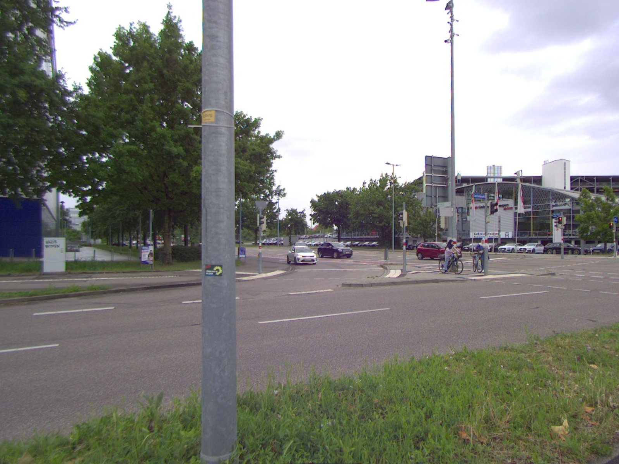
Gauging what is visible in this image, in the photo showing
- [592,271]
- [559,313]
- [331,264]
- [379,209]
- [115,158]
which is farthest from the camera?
[379,209]

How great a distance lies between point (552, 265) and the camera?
67.7 feet

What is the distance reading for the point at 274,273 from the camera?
1949 cm

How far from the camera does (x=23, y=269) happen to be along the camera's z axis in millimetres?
16287

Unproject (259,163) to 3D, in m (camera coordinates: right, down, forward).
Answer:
(-3.36, -4.43, 25.99)

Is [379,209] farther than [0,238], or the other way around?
[379,209]

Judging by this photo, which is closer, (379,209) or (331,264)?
(331,264)

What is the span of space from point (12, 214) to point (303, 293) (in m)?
32.1

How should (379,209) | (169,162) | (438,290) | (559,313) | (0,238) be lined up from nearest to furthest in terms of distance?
1. (559,313)
2. (438,290)
3. (169,162)
4. (0,238)
5. (379,209)

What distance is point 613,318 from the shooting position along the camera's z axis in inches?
269

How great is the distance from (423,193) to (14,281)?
18.6 metres

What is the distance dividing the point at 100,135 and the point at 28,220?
17.3 m

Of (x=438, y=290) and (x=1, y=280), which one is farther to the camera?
(x=1, y=280)

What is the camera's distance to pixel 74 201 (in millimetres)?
22520

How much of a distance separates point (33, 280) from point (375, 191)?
179ft

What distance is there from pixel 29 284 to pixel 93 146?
12.0m

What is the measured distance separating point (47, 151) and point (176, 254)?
10.8 m

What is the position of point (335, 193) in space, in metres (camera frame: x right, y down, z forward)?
(4.94, -7.13, 72.44)

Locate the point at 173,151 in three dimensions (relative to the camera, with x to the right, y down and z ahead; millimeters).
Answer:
(-7557, -4286, 21549)

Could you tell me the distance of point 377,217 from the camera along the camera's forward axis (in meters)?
62.5

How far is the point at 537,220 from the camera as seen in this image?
63282 millimetres

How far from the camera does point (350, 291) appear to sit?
10.7 metres

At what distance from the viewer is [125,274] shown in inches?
638
